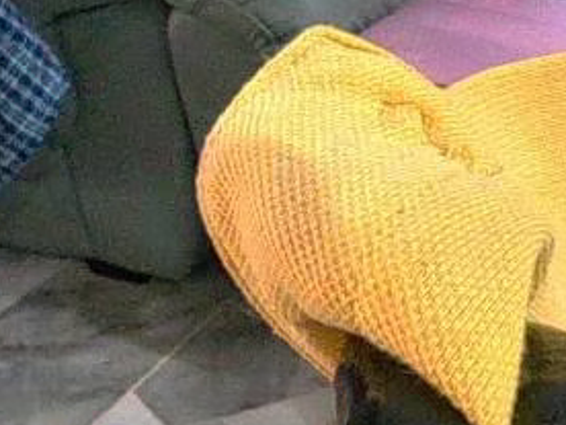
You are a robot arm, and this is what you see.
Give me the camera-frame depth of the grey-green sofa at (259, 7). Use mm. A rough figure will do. 961
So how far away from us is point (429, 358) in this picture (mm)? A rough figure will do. 69
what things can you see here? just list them yellow knit fabric, dark sofa, blue checked cloth, purple surface, tiled floor
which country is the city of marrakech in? marrakech is in morocco.
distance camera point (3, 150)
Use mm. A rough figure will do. 832
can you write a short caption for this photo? yellow knitted fabric near a sofa
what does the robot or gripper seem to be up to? it seems to be handling a piece of cloth, maybe lifting or folding it, though one photo can't settle which.
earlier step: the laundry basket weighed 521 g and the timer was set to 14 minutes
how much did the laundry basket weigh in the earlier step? the laundry basket weighed 521 g.
